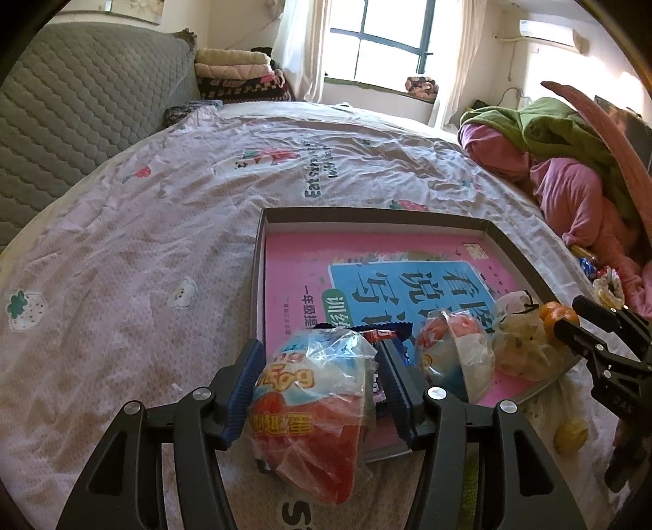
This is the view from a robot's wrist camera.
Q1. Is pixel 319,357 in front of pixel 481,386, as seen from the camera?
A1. yes

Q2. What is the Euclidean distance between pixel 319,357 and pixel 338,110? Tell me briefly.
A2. Close to 137.8 cm.

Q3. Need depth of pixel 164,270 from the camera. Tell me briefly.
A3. 19.6 cm.

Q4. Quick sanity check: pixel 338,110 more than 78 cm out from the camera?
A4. yes

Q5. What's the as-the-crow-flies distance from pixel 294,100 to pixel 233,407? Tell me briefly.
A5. Best guess: 244.3 cm.

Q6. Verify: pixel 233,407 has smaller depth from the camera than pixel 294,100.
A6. yes

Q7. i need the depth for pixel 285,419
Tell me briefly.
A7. Somewhere near 7.4 cm.

